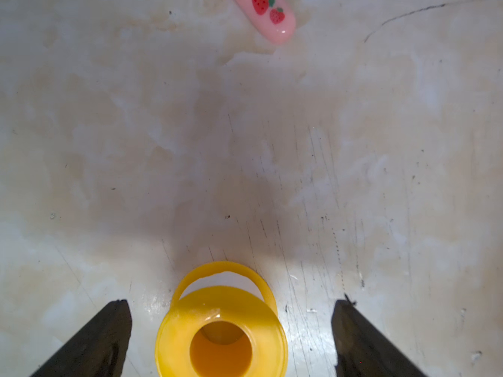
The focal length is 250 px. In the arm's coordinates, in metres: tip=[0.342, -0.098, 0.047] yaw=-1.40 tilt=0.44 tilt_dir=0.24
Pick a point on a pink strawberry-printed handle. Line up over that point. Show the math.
Pink strawberry-printed handle: at (254, 1)
Spot straight below the gripper: (224, 311)
Offset right in the picture: about 0.013 m
Offset up in the picture: about 0.122 m
Picture right, in the arm's axes = (cos(yaw), sin(yaw)) = (cos(-1.40), sin(-1.40)) = (0.170, -0.985)
Picture up, in the arm's axes = (-sin(yaw), cos(yaw)) = (0.985, 0.170)
Move = offset right * picture right + offset up * picture up = 0.013 * (0.170, -0.985) + 0.122 * (0.985, 0.170) = (0.122, 0.008) m
New position = tip + move = (0.342, -0.098) + (0.122, 0.008) = (0.464, -0.090) m
Length of the move = sqrt(0.122^2 + 0.008^2) = 0.122 m
Lined up before the move (within 0.02 m)? 0.122 >= 0.02, so no
